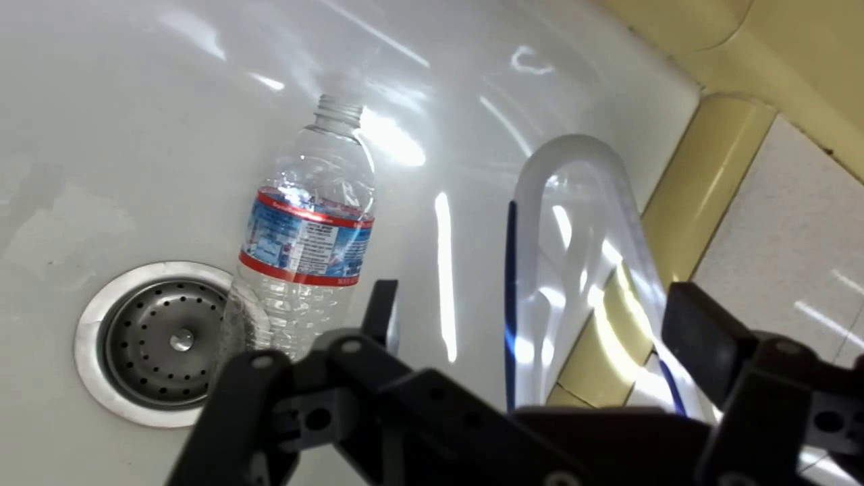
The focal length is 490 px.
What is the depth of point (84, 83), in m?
0.27
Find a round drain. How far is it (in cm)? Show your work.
Position in the image: (151, 318)
Edges: (130, 419), (162, 263)
Size in pixels = √((162 - 130)² + (419 - 263)²) = 159 px
Actual size ≈ 10.4 cm
Depth = focal length × actual size / size in pixels = 490 × 10.4 / 159 = 32.1 cm
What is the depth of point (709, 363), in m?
0.14
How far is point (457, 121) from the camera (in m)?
0.29
